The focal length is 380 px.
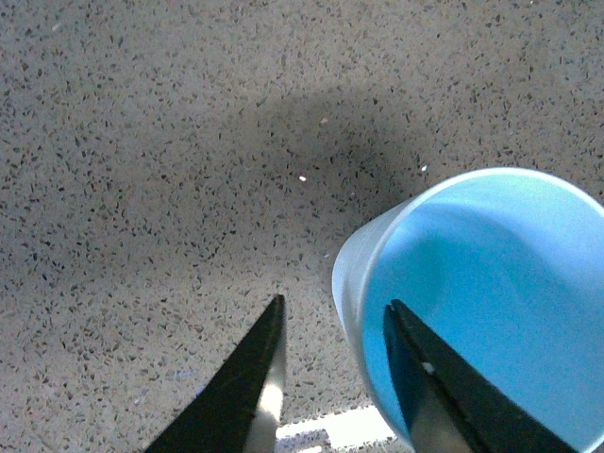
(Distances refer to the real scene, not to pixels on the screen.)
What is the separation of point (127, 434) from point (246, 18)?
19.2 cm

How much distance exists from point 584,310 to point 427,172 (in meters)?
0.092

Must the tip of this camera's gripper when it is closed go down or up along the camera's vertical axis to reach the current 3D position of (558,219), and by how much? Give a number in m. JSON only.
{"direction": "up", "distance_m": 0.025}

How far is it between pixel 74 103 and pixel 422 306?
178 millimetres

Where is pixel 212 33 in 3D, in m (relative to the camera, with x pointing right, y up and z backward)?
(-0.041, 0.090, -0.170)

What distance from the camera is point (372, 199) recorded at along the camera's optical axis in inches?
6.91

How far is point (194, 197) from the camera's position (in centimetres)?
16.6

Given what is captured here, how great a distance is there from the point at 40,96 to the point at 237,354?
0.154 m

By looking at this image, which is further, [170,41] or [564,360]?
[170,41]

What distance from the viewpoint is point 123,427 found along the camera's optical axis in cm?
15.9

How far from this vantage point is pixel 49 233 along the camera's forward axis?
0.518 ft

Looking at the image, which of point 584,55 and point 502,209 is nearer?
point 502,209

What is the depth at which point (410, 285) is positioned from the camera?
0.171 meters

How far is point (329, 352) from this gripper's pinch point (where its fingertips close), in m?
0.077

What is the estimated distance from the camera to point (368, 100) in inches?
6.98

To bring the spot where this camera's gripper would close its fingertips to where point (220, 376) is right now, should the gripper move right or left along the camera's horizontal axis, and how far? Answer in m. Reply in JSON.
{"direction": "left", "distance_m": 0.024}

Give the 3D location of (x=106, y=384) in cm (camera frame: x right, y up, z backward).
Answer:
(-8.3, -6.5, -15.8)

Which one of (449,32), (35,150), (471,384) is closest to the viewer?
(471,384)

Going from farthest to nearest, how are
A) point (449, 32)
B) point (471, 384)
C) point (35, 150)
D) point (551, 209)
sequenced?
point (449, 32)
point (35, 150)
point (551, 209)
point (471, 384)

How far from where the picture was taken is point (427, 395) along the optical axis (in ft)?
0.250

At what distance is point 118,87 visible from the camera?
0.164 m

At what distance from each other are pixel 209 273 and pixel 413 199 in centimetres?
10.7

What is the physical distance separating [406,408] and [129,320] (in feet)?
0.405

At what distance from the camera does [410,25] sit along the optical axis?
0.594 ft

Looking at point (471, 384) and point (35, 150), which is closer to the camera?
point (471, 384)

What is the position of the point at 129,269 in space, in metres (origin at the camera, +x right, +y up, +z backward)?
(-0.074, -0.016, -0.161)

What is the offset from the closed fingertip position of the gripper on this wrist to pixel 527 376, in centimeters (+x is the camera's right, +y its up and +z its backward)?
(6.1, -2.3, -1.4)
